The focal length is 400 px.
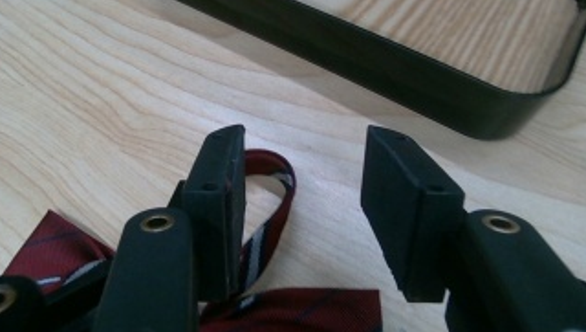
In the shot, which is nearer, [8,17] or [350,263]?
[350,263]

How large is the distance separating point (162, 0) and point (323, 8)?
89 mm

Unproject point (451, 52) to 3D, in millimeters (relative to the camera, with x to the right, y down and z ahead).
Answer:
(67, -49, 171)

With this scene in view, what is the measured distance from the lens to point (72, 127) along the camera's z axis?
6.70 inches

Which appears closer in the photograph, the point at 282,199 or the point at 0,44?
the point at 282,199

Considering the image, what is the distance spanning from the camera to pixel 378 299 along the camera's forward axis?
129 millimetres

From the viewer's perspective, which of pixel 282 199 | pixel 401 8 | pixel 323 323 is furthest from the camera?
pixel 401 8

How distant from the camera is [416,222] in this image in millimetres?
77

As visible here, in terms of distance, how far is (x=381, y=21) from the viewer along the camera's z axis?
181 mm

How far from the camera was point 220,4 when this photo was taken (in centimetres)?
18.6

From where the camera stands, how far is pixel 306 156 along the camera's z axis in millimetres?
160

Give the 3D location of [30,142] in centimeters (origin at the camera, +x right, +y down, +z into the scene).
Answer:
(-11.5, -1.0, 16.7)

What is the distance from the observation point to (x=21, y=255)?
14.2 centimetres

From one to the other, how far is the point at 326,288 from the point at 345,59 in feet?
0.30

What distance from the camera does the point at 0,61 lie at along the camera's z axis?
19.0 centimetres

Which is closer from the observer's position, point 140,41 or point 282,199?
point 282,199

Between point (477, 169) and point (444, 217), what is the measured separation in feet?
0.30

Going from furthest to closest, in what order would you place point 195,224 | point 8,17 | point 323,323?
point 8,17
point 323,323
point 195,224

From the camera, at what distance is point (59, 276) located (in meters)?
0.14

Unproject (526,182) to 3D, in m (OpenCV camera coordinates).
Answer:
(0.087, 0.006, 0.153)

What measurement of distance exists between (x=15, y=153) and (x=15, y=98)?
0.03 meters

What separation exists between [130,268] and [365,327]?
0.09m

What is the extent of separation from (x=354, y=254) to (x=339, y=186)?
0.086 ft
